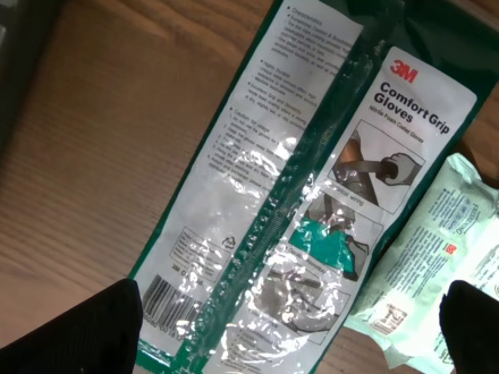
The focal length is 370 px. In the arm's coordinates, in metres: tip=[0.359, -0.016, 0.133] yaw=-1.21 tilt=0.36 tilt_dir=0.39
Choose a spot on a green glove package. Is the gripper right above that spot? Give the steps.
Green glove package: pixel (372, 67)
Where the gripper would land: (289, 205)
Offset right in the picture: about 0.047 m
Offset up in the picture: about 0.081 m
Picture right, in the arm's axes = (cos(yaw), sin(yaw)) = (cos(-1.21), sin(-1.21)) = (0.353, -0.936)
Picture up, in the arm's axes = (-sin(yaw), cos(yaw)) = (0.936, 0.353)
Move = offset right * picture right + offset up * picture up = 0.047 * (0.353, -0.936) + 0.081 * (0.936, 0.353) = (0.092, -0.015) m
New position = tip + move = (0.359, -0.016) + (0.092, -0.015) = (0.451, -0.031) m
Length of the move = sqrt(0.092^2 + (-0.015)^2) = 0.093 m
Lined up (within 0.02 m)? 0.093 >= 0.02, so no
